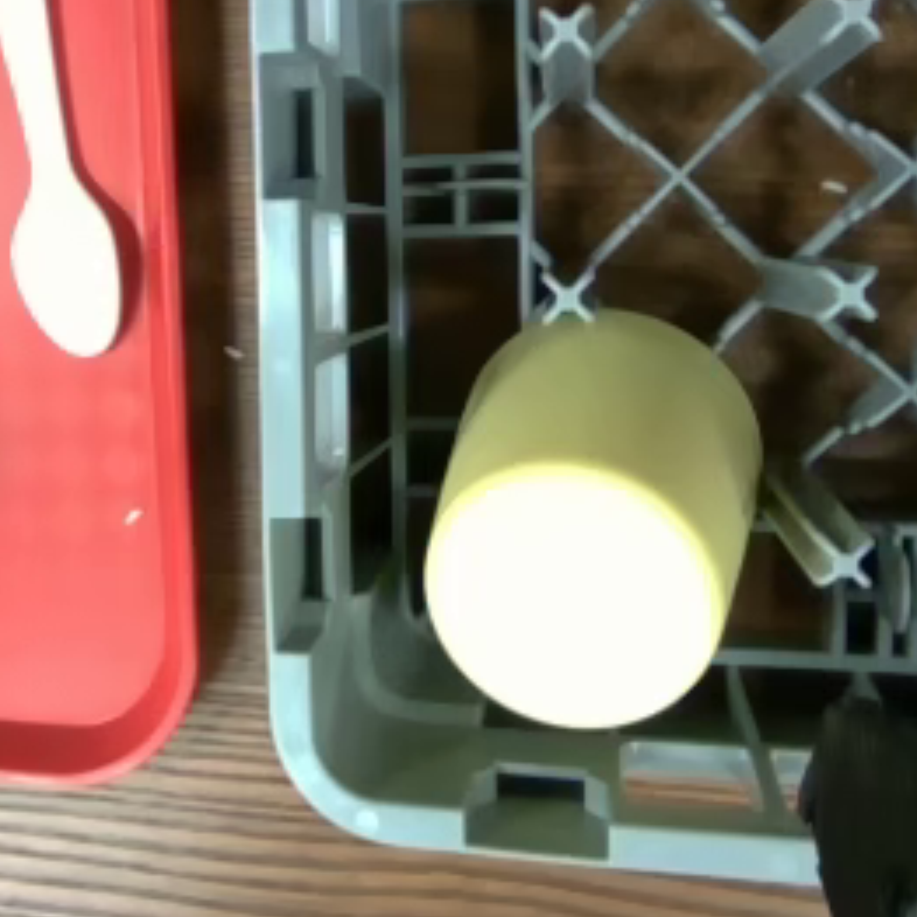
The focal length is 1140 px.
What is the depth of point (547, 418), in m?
0.223
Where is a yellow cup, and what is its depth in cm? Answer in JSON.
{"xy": [589, 519], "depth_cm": 21.2}
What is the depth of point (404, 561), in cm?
31.8
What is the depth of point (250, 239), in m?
0.336
